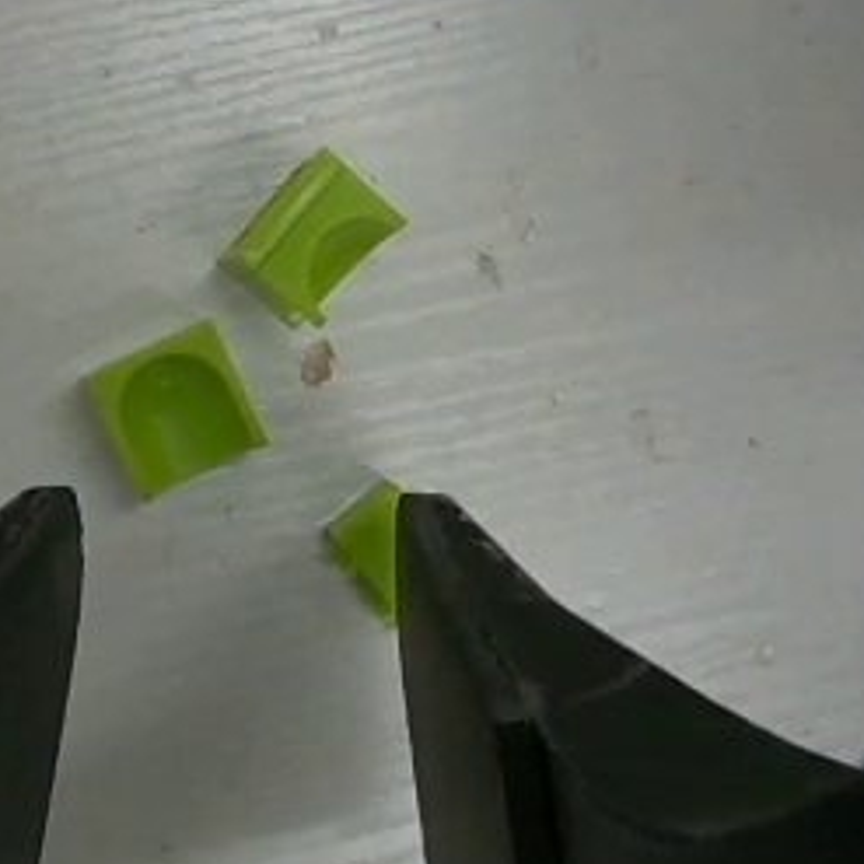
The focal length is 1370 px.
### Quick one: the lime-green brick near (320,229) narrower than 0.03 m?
yes

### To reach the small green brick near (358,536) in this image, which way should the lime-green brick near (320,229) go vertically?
down

